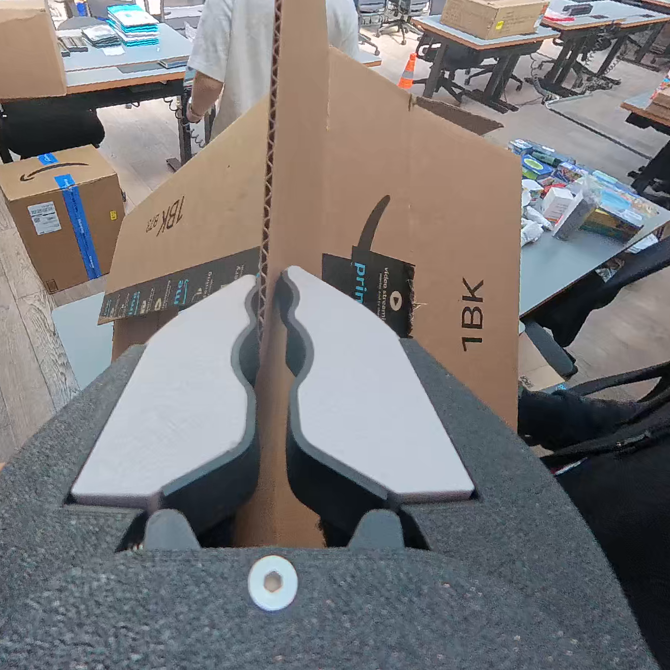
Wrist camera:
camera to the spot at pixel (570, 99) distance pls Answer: Estimated at 4933 millimeters.
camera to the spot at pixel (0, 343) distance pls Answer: Estimated at 1697 millimeters.
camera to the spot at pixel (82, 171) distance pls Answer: Estimated at 1695 millimeters.
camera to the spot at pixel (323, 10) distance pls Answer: Estimated at 129 millimeters.
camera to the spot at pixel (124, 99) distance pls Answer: Estimated at 1821 millimeters.
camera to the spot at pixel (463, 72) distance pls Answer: Estimated at 4678 millimeters.
